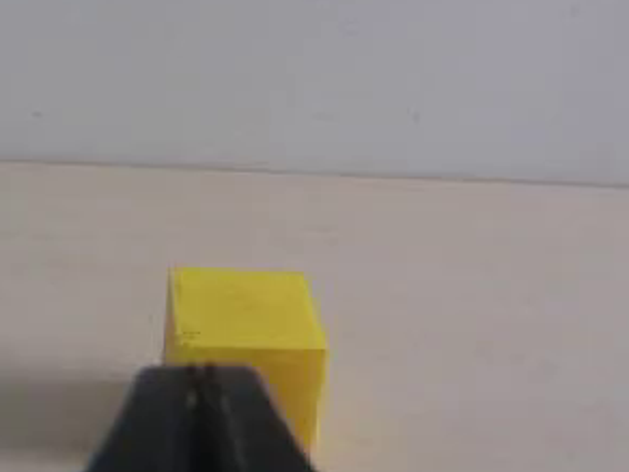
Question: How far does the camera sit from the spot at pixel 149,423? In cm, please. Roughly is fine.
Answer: 10 cm.

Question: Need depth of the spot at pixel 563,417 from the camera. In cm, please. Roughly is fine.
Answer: 50 cm.

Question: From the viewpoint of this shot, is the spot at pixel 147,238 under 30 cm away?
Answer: No.

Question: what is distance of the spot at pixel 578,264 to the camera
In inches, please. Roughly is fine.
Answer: 25 in.

